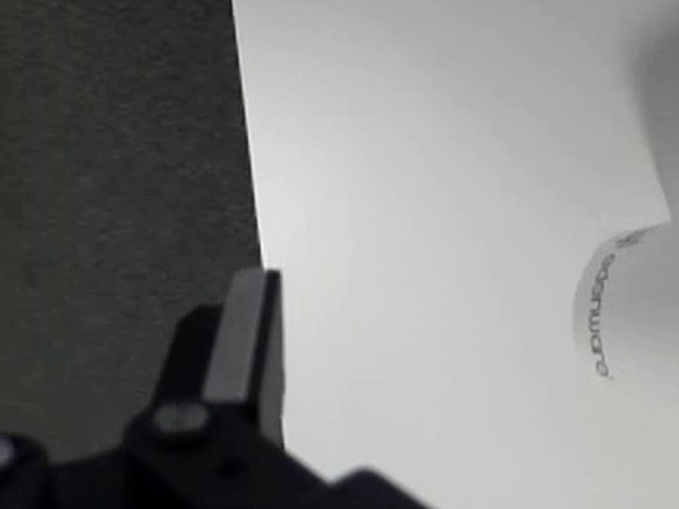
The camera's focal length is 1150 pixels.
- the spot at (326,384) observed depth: 18.5 inches.
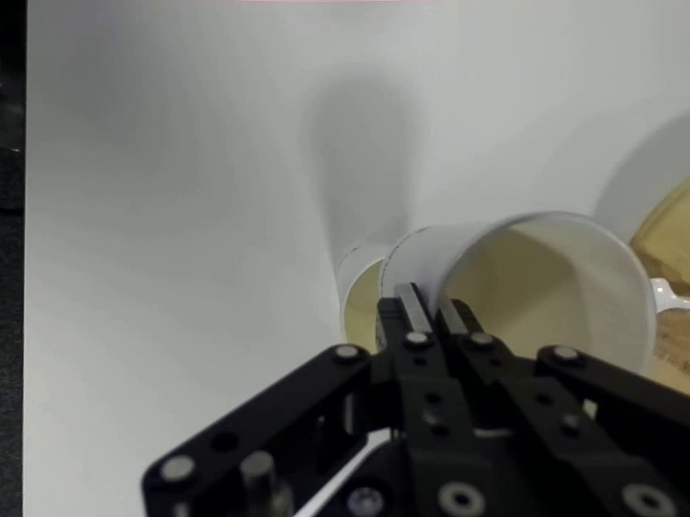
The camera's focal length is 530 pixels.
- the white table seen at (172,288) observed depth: 14.0 inches.
